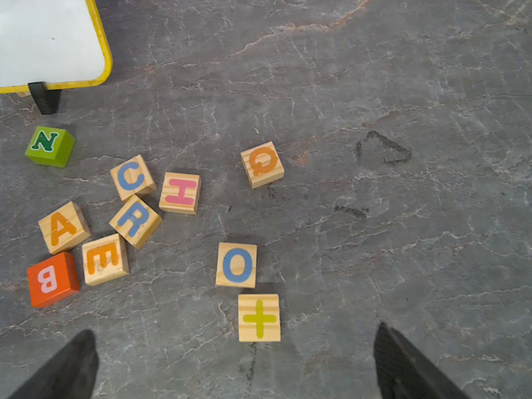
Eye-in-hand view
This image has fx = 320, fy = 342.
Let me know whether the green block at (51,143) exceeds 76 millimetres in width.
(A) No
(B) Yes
(A) No
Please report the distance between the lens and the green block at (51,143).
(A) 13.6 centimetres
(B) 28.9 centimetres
(B) 28.9 centimetres
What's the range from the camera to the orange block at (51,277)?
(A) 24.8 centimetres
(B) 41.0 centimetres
(A) 24.8 centimetres
